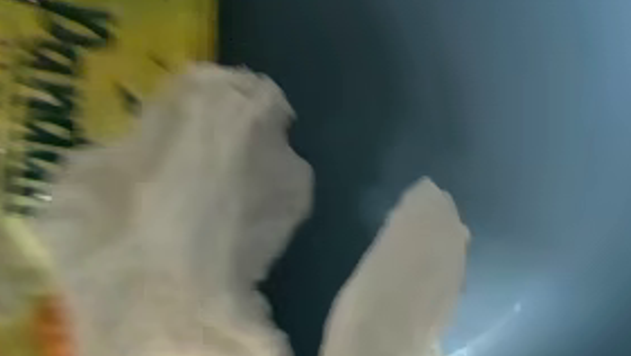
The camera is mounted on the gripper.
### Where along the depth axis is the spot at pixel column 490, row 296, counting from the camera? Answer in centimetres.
Estimated at 15 cm.

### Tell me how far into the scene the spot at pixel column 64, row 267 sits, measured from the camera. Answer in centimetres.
It's 13 cm away.

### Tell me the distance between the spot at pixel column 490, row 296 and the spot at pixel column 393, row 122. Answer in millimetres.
About 43 mm apart.

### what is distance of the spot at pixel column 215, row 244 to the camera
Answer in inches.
Close to 5 in.

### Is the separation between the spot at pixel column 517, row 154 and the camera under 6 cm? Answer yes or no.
no

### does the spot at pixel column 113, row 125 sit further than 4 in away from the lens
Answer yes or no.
yes

